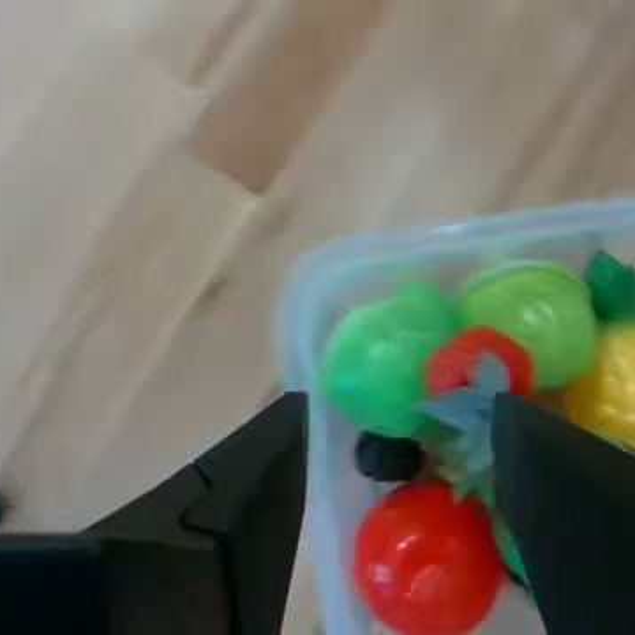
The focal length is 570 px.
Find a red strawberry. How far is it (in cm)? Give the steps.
Location: (454, 360)
Edge pixels: (427, 360), (531, 360)
Size in the image = 531 - 427 = 104 px
Physical size: about 3.2 cm
Distance from the camera = focal length * physical size / size in the image = 570 * 3.2 / 104 = 17.5 cm
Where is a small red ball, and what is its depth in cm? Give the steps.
Location: (427, 552)
Edge pixels: (355, 558), (500, 558)
Size in the image = 500 - 355 = 145 px
Physical size: about 5.2 cm
Distance from the camera = focal length * physical size / size in the image = 570 * 5.2 / 145 = 20.4 cm
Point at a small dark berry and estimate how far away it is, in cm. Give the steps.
Location: (387, 457)
Edge pixels: (354, 453), (422, 464)
Size in the image = sqrt((422 - 354)^2 + (464 - 453)^2) = 69 px
Physical size: about 2.7 cm
Distance from the camera = focal length * physical size / size in the image = 570 * 2.7 / 69 = 22.3 cm
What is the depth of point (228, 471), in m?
0.07
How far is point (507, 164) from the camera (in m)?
0.24
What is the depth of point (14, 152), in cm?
22.0
